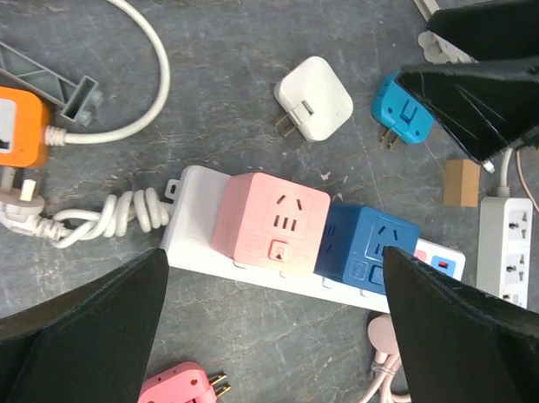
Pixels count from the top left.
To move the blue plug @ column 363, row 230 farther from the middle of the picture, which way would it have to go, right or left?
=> right
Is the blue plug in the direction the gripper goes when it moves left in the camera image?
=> no
